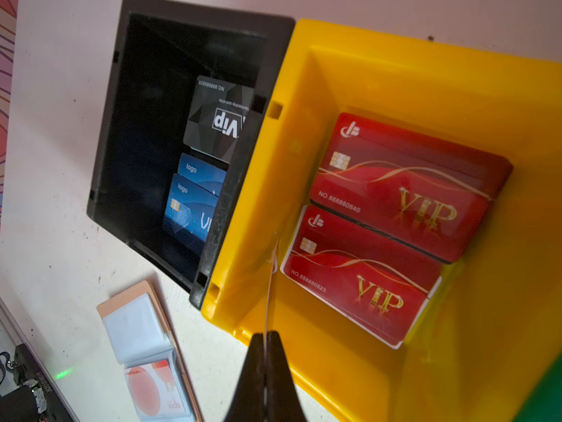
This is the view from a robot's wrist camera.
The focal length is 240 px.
Depth estimate for the surface at column 431, row 154, please.
1. 17.2 in
2. 9.5 in
3. 5.2 in
4. 31.1 in
-> 3
I'd like to know the distance between the surface at column 248, row 19 and the surface at column 199, row 78.
1. 4.0 in
2. 7.0 in
-> 1
Taking the surface at column 285, row 233 as the closer one, how much farther is the surface at column 179, row 124?
1. 2.5 in
2. 5.0 in
3. 1.3 in
-> 3
Relative to the camera, is the surface at column 281, row 23 nearer than the surface at column 199, row 78?
1. No
2. Yes
-> 2
